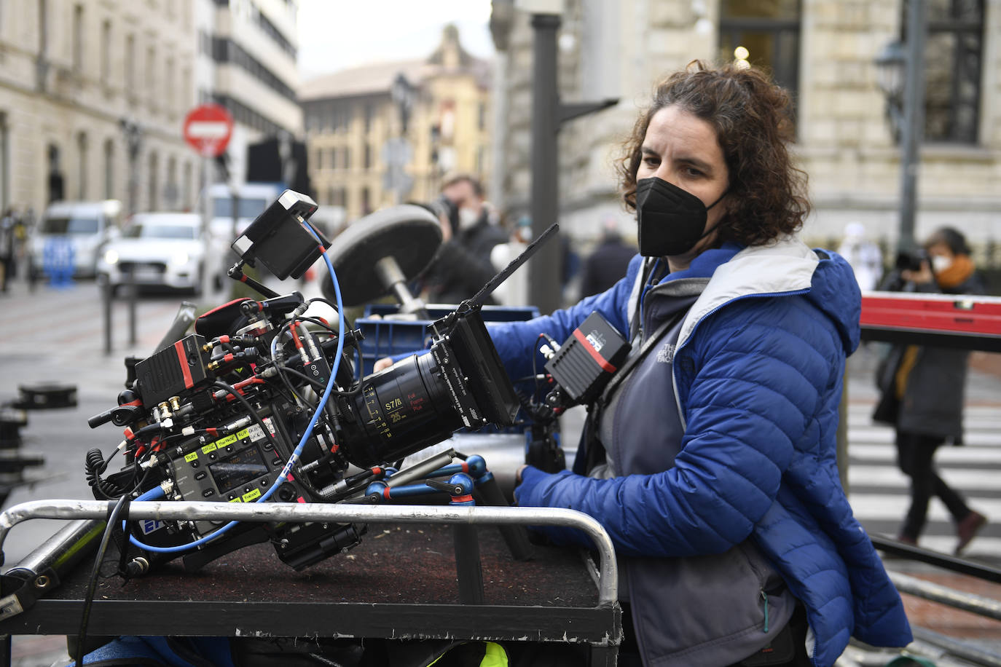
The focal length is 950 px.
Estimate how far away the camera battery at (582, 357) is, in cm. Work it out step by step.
Edge pixels: (616, 328), (563, 390)
Physical size ≈ 17.8 cm
Apparent size = sqrt((616 - 563)^2 + (390 - 328)^2) = 82 px
Depth = focal length * physical size / apparent size = 950 * 17.8 / 82 = 206.2 cm
